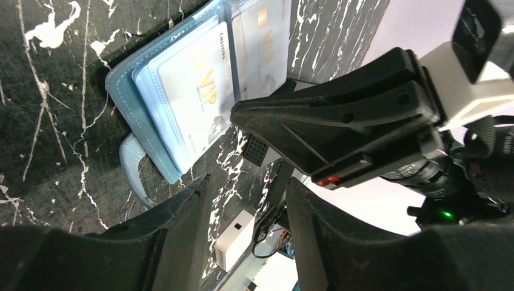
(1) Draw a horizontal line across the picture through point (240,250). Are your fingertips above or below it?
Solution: above
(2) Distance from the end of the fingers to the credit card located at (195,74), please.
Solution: approx 68 mm
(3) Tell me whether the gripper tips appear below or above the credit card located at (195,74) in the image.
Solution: below
